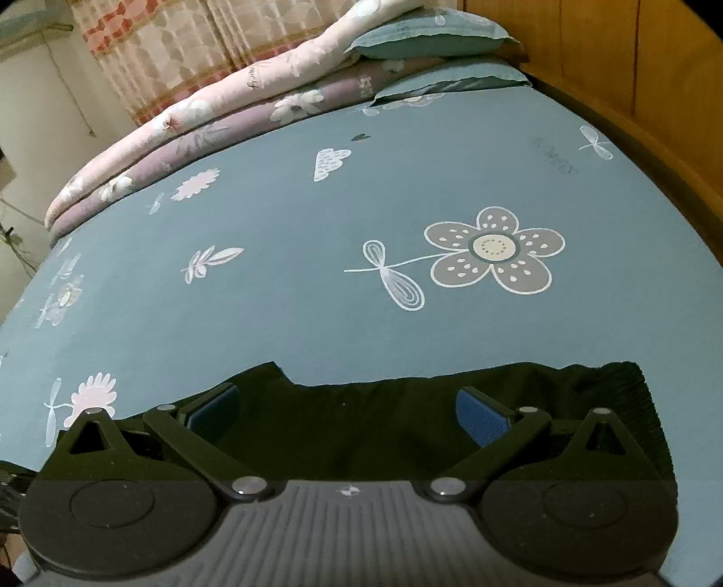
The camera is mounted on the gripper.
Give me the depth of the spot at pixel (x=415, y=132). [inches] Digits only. 23
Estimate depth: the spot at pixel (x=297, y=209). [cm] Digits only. 50
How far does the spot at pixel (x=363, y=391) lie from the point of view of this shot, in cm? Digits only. 26
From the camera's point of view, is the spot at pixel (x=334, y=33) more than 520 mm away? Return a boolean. true
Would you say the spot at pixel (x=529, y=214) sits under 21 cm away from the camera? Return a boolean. false
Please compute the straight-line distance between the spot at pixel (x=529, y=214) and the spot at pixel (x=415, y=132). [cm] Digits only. 33
